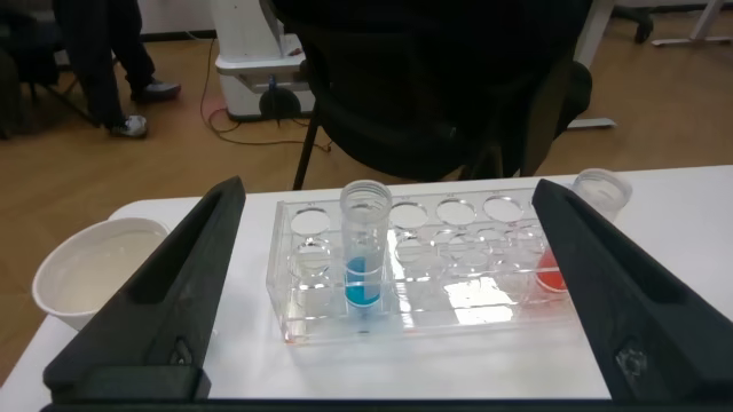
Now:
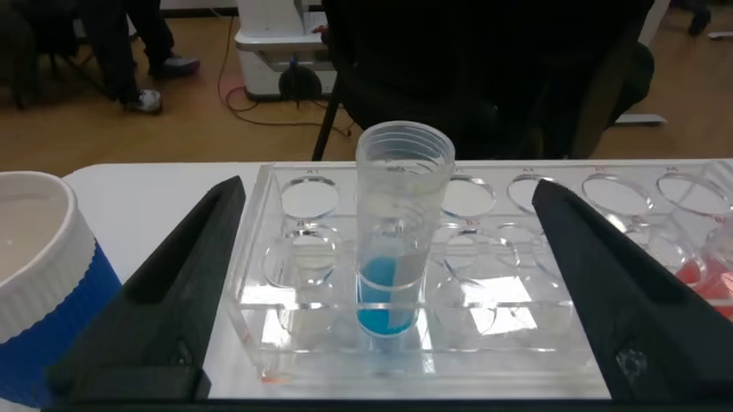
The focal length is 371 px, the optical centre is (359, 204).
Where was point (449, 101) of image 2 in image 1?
[415, 124]
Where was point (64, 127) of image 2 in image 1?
[50, 155]
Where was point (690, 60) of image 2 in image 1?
[635, 67]
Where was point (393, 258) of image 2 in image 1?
[364, 256]
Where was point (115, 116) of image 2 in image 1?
[100, 142]
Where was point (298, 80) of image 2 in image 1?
[278, 101]
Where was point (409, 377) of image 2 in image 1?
[382, 332]
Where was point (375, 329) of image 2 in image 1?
[356, 301]
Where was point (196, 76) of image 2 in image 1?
[178, 99]
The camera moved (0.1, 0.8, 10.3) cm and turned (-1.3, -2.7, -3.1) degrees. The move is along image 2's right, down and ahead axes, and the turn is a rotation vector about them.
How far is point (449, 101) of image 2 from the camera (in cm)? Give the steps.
In image 1: (415, 124)
Lens distortion: small
Without the rotation = (415, 124) rotated by (1.3, 2.7, 3.1) degrees = (438, 118)
Parallax in y = 118 - 101 = 17 px
Pixels from centre = 118 - 204 = -86 px
Depth = (focal length × move down - pixels from centre × move ahead) / parallax = (371 × 0.8 - (-86) × 10.3) / 17 = (296.8 - (-885.8)) / 17 = 1182.6 / 17 = 69.6 cm
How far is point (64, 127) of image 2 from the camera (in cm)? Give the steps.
In image 1: (50, 155)
Lens distortion: small
Without the rotation = (50, 155) rotated by (1.3, 2.7, 3.1) degrees = (81, 133)
Parallax in x = 81 - 64 = 17 px
Pixels from centre = 81 - 359 = -278 px
Depth = (focal length × move right - pixels from centre × move ahead) / parallax = (371 × 0.1 - (-278) × 10.3) / 17 = (37.1 - (-2863.4)) / 17 = 2900.5 / 17 = 170.6 cm
